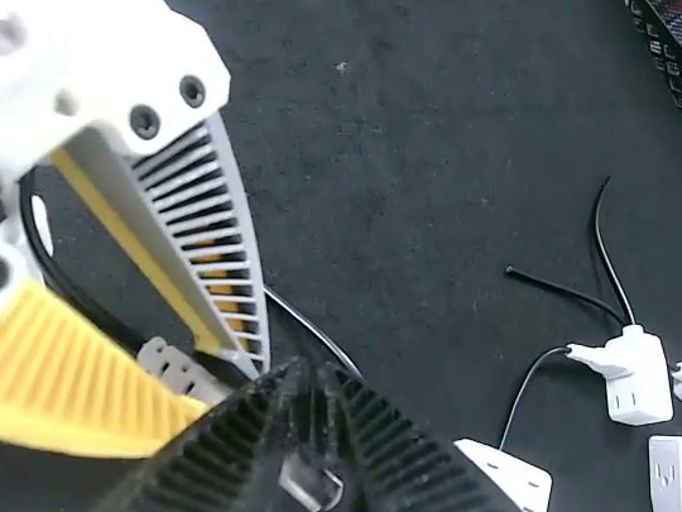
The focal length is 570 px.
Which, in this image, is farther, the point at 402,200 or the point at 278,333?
the point at 402,200

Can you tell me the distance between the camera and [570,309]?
34.0cm

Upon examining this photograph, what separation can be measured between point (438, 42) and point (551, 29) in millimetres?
96

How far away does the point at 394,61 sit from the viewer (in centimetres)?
33.5

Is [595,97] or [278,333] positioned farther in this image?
[595,97]

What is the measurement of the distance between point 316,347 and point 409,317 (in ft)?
0.177

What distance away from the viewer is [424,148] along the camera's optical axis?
0.328 meters

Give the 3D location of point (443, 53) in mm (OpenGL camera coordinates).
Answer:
(63, 124, -351)

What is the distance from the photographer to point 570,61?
0.392 meters

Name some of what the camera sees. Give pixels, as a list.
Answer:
- white plug (182, 371)

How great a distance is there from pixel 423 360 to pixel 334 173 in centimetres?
10.8

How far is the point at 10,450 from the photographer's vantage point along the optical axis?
0.226 metres

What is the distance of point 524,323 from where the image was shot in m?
0.325

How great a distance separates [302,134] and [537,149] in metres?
0.156

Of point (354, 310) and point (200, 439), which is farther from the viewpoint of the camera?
point (354, 310)

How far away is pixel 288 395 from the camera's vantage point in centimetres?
11.5

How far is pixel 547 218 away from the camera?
35.0 cm

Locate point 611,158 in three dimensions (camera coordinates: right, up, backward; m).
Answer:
(0.181, 0.065, -0.384)
